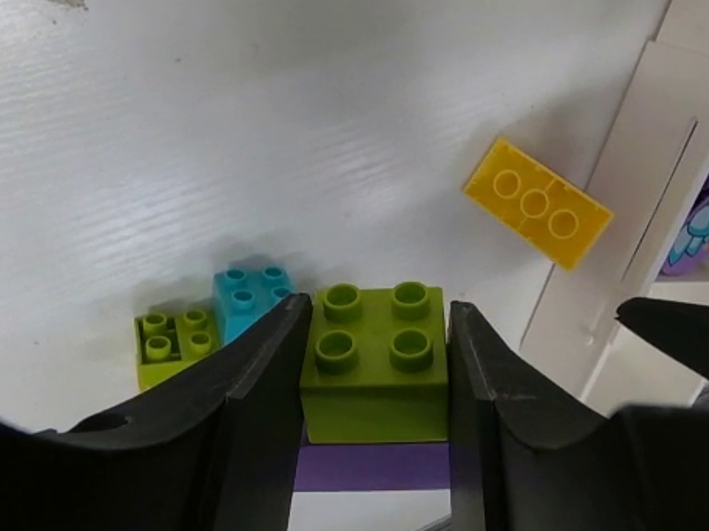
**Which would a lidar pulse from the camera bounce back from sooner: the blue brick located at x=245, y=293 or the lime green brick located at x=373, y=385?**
the lime green brick

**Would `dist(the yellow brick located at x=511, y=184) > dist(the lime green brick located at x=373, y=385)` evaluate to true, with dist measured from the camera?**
yes

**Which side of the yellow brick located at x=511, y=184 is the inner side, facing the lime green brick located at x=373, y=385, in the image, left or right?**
left

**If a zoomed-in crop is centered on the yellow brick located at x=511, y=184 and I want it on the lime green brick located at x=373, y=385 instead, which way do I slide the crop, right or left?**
left

